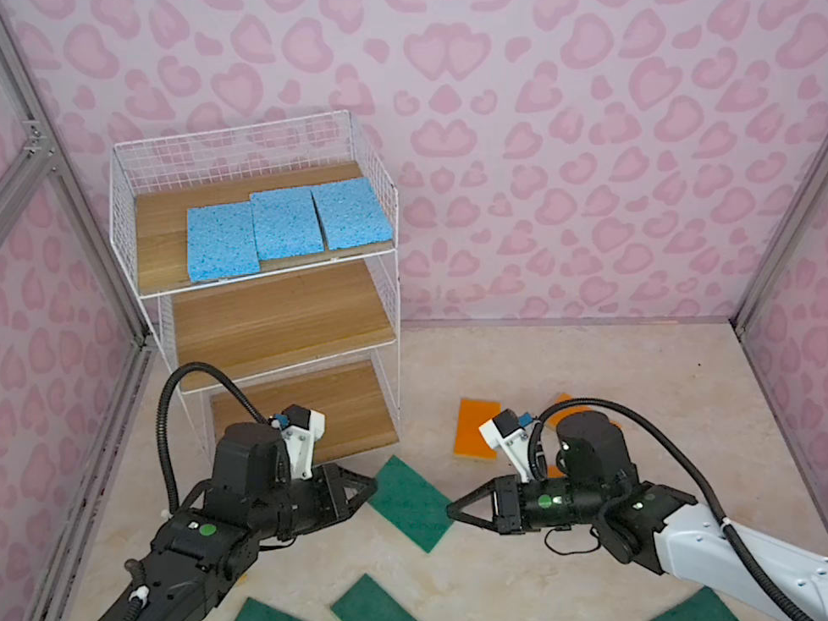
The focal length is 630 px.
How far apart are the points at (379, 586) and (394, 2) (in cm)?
79.7
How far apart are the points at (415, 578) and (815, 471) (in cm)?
70.5
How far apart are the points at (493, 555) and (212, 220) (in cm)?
60.2
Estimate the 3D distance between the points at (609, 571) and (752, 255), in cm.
65.0
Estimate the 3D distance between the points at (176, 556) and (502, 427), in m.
0.393
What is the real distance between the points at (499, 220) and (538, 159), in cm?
12.4
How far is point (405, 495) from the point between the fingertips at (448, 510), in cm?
5.6
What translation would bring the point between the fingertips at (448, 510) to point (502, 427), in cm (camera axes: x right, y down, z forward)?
6.4, -10.5, -2.0
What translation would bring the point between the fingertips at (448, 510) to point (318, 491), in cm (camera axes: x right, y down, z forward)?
-15.0, -3.7, -7.5
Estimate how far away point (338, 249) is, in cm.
73.5
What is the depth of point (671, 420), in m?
1.087
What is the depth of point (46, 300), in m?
0.990
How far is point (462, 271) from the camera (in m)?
1.175
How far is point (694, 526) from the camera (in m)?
0.589
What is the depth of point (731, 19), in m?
0.858
